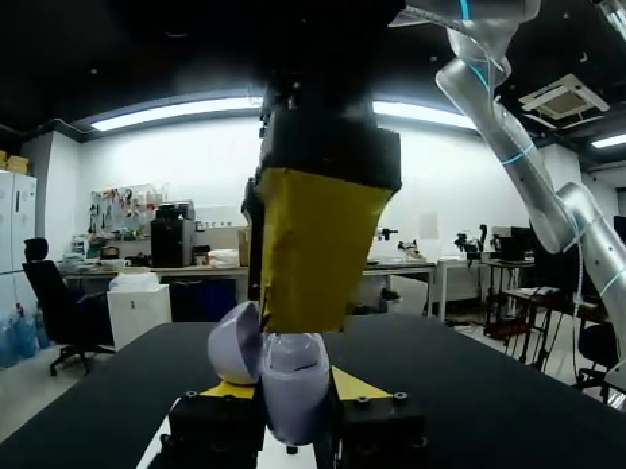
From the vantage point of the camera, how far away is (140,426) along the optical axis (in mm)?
216

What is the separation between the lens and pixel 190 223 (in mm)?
2659

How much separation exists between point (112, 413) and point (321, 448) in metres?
0.25

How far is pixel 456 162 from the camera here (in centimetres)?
342.2

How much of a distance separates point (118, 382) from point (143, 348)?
0.15 metres

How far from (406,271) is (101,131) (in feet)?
13.40

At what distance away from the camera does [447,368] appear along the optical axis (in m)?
0.37

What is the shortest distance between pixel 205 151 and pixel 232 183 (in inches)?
21.33

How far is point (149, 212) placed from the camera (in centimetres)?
288.9

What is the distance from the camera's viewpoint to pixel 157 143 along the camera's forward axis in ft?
9.89

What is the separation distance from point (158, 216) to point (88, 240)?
1.25 metres

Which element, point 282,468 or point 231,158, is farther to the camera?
point 231,158

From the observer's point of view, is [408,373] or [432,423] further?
[408,373]

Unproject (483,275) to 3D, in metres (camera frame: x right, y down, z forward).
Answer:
(2.309, 0.498, 3.322)

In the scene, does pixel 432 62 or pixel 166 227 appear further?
pixel 432 62

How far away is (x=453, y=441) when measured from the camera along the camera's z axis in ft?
0.66

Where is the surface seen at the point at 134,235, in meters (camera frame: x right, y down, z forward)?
(-2.064, -0.037, 2.842)

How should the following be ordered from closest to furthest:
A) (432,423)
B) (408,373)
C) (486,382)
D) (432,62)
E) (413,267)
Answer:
(432,423)
(486,382)
(408,373)
(413,267)
(432,62)

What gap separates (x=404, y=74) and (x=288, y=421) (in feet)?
11.93

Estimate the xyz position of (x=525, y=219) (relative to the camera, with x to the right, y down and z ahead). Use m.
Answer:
(3.272, -0.329, 3.498)

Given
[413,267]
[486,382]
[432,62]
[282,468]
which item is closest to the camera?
[282,468]

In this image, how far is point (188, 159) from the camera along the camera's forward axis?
3035 mm

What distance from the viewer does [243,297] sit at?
2954mm
